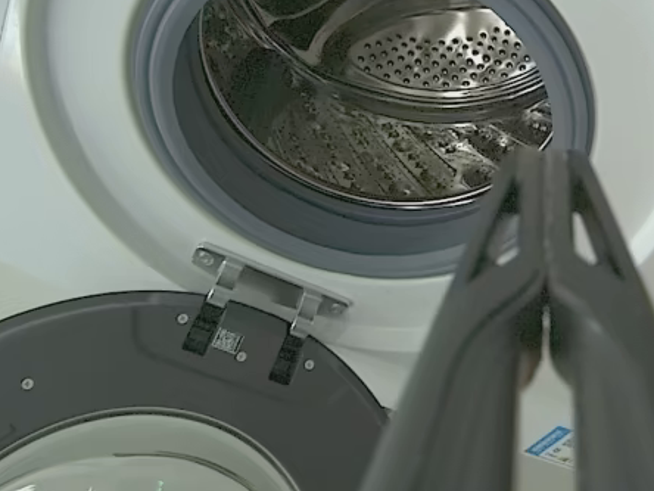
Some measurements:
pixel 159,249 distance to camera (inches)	27.8
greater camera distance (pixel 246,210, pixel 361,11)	pixel 361,11
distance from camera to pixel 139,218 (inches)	27.2
